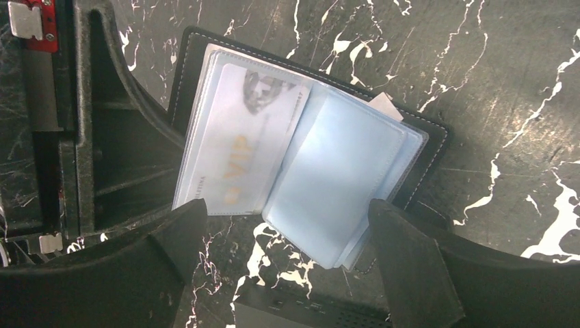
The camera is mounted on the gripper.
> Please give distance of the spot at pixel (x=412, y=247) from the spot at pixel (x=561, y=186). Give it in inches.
around 4.0 inches
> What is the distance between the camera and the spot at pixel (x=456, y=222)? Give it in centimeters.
around 16.1 centimeters
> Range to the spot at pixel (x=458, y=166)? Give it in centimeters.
around 15.6 centimeters
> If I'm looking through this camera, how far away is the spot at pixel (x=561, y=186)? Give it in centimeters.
around 13.9 centimeters
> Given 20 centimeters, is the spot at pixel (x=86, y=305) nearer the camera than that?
yes
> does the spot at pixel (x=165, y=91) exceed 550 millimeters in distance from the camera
no
